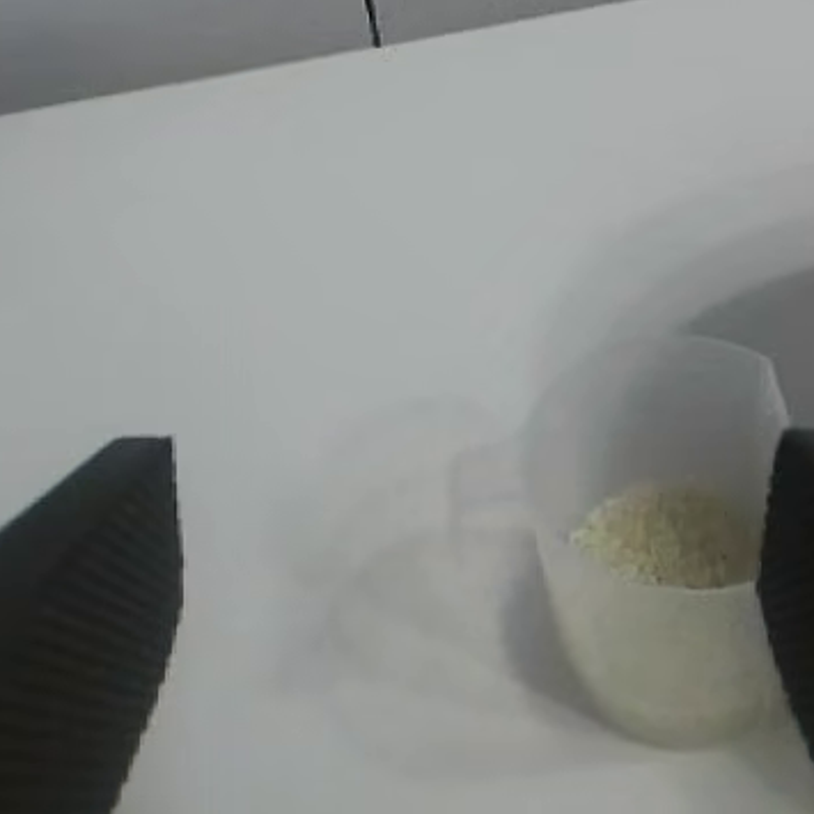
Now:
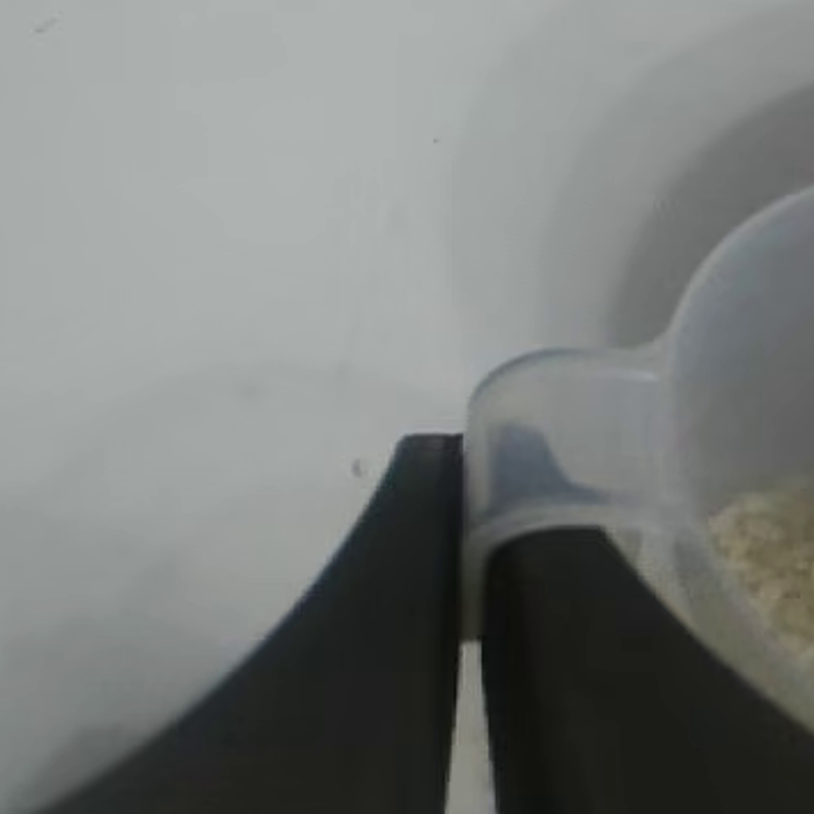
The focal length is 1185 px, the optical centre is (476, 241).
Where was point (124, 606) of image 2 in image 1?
[343, 508]
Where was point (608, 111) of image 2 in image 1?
[671, 262]
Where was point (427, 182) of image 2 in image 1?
[548, 300]
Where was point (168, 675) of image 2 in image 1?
[358, 543]
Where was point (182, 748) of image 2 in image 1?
on the gripper
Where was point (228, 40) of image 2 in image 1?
[451, 206]
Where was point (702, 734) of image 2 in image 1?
on the gripper
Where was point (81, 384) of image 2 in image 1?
[340, 397]
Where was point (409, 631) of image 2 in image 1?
on the gripper
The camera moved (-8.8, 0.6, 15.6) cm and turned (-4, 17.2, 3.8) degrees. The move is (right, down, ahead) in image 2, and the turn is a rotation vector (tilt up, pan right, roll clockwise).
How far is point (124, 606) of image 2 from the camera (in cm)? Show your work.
In image 1: (343, 508)
Lens distortion: small
Corrected for the turn = (343, 508) rotated by (4, -17.2, -3.8) degrees = (-20, 461)
Disparity in y = 461 − 606 = -145 px
Pixels from centre = 461 − 241 = 220 px
Depth = (focal length × move down − pixels from centre × move ahead) ÷ disparity = (1185 × 0.6 − 220 × 15.6) ÷ (-145) = (711 − 3432) ÷ (-145) = -2721 ÷ (-145) = 18.8 cm
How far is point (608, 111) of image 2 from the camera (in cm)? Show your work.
In image 1: (671, 262)
Lens distortion: small
Corrected for the turn = (671, 262) rotated by (4, -17.2, -3.8) degrees = (311, 178)
Disparity in x = 311 − 608 = -297 px
Pixels from centre = 311 − 476 = -165 px
Depth = (focal length × move right − pixels from centre × move ahead) ÷ disparity = (1185 × (-8.8) − (-165) × 15.6) ÷ (-297) = (-10428 − (-2574)) ÷ (-297) = -7854 ÷ (-297) = 26.4 cm
